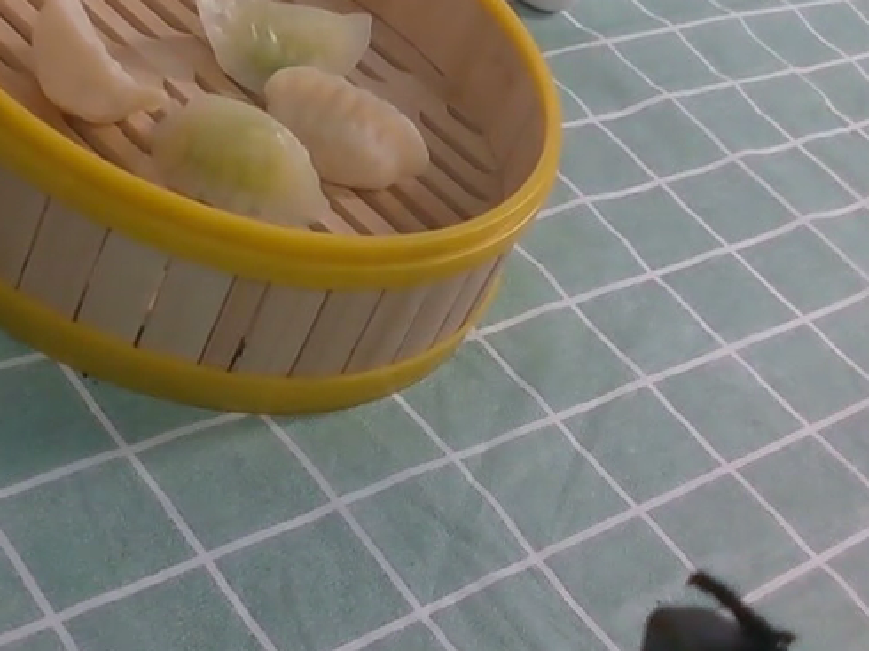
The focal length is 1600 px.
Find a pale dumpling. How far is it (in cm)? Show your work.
Position in the image: (355, 132)
Edges: (301, 68), (395, 183)
Apparent size = √((395 − 301)² + (183 − 68)²) = 149 px
Physical size ≈ 4.8 cm
Depth = focal length × physical size ÷ apparent size = 1600 × 4.8 ÷ 149 = 51.5 cm
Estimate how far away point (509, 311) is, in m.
0.545
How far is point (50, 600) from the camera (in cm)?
40.0
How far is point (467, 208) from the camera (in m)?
0.528
